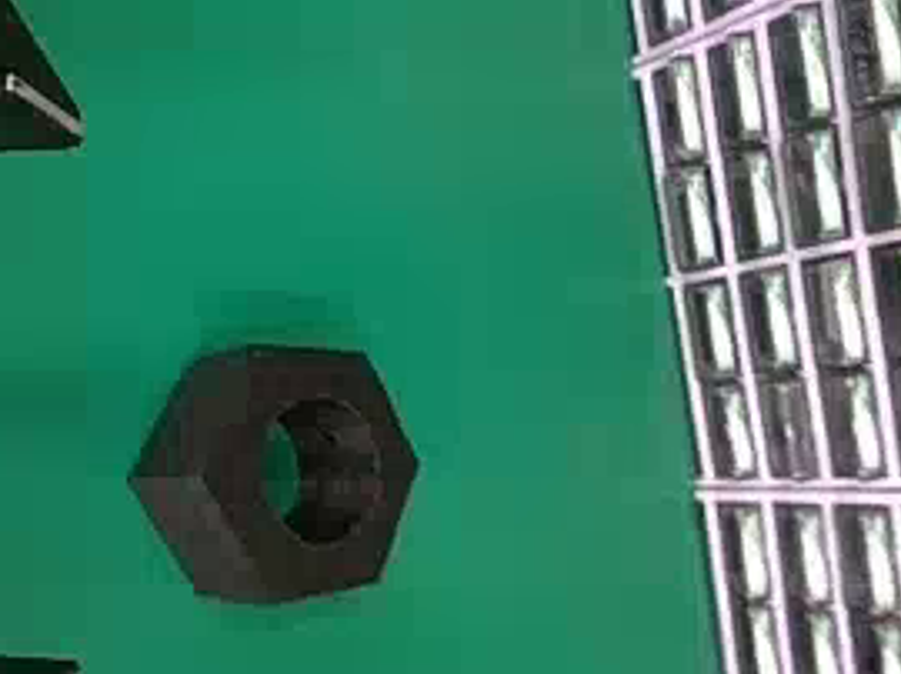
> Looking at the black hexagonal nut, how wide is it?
Close to 10.2 centimeters.
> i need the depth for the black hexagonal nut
22.2 centimeters.
